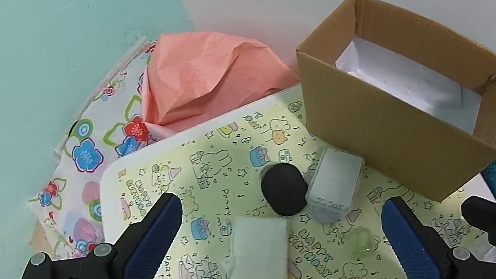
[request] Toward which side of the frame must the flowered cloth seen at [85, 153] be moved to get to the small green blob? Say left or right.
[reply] right
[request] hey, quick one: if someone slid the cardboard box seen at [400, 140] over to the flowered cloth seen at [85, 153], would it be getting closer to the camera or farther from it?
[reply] farther
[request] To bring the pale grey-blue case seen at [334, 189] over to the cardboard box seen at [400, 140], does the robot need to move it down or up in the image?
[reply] up
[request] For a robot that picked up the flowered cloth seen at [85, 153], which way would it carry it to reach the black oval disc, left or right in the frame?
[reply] right
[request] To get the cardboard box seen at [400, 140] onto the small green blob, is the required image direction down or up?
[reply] down
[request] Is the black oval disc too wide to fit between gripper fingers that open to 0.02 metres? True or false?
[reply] true
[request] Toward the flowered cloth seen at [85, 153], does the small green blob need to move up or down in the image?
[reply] up
